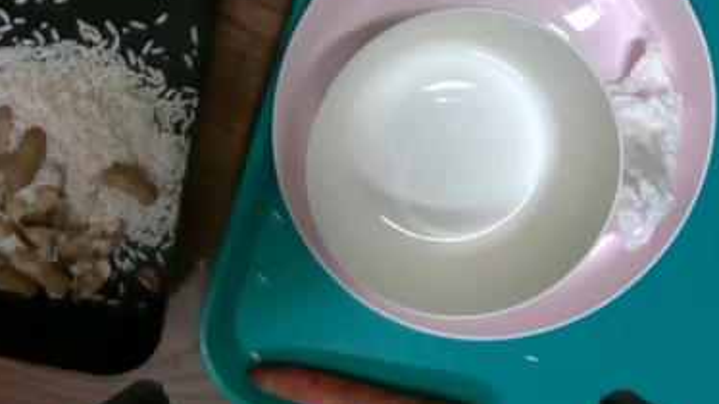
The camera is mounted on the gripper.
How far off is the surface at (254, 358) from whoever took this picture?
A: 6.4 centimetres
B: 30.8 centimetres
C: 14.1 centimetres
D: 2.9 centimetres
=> B
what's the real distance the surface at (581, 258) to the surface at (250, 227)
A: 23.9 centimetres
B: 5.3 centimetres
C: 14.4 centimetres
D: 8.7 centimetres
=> C
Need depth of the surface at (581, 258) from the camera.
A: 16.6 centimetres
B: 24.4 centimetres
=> B
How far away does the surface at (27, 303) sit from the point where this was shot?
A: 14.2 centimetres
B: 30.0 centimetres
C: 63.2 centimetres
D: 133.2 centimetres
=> B
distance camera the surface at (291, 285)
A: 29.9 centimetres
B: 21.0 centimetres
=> A
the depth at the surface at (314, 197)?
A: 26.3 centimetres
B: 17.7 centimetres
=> A
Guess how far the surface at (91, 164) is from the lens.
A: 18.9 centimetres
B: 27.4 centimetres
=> B
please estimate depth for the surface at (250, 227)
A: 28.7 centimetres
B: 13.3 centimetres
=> A
